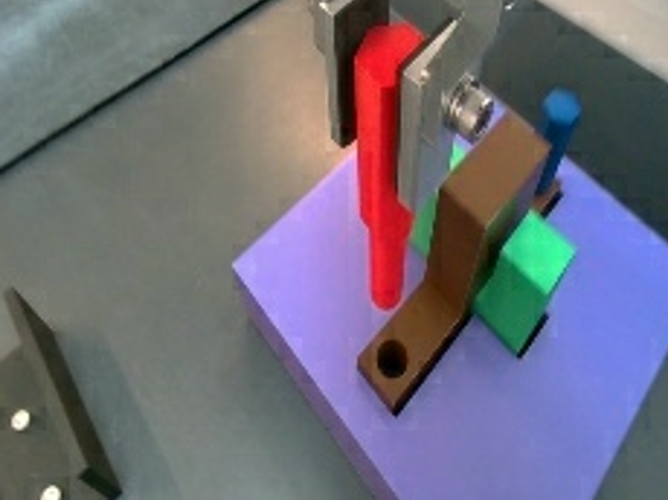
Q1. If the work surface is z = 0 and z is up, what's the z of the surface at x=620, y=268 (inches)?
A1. 2.1

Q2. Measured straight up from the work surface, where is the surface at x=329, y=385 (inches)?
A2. 2.1

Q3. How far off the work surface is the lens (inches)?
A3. 12.3

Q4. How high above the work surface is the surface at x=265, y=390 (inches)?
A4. 0.0

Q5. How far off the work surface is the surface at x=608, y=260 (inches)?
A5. 2.1

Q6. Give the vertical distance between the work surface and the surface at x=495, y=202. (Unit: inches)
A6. 5.2

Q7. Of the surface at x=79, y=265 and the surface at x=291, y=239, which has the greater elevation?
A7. surface at x=291, y=239

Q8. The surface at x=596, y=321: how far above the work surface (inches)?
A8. 2.1

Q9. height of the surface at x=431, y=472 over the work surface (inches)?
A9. 2.1

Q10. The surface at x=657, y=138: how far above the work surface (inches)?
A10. 2.3

